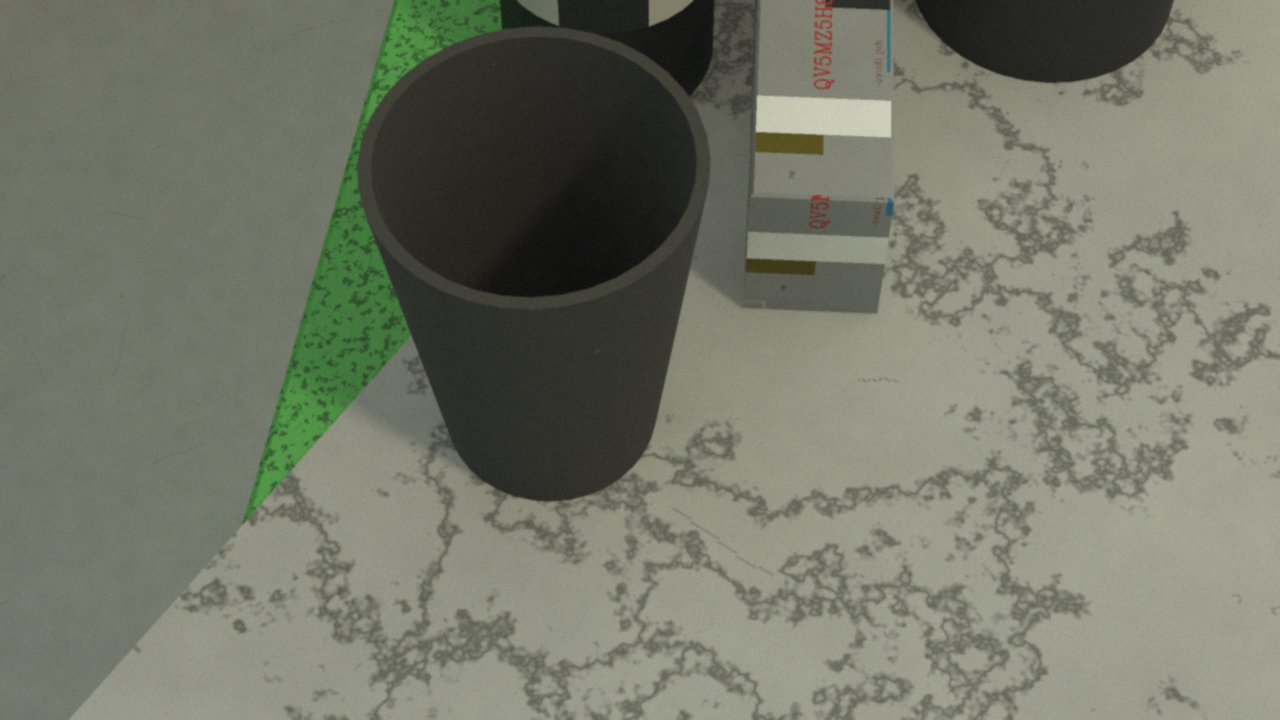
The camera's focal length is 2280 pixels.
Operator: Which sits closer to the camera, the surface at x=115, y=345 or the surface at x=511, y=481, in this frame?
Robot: surface at x=511, y=481
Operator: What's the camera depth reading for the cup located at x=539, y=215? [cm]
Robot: 56.5
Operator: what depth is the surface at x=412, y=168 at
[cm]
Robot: 52.6
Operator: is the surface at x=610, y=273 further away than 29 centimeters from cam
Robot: yes
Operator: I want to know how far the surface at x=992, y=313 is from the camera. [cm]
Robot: 60.3
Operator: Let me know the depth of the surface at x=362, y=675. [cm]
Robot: 54.8
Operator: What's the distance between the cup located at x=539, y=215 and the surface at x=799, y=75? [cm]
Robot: 7.7
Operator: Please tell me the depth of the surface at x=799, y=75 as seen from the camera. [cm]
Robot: 58.1
